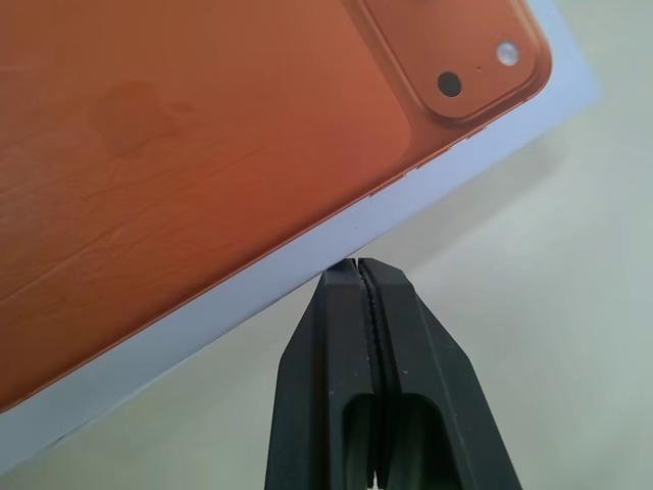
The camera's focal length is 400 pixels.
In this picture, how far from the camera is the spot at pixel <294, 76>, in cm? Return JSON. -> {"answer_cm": 9.9}
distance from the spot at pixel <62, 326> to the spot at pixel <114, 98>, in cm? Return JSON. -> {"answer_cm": 5.3}
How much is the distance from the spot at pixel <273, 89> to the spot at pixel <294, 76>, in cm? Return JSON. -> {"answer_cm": 0.6}
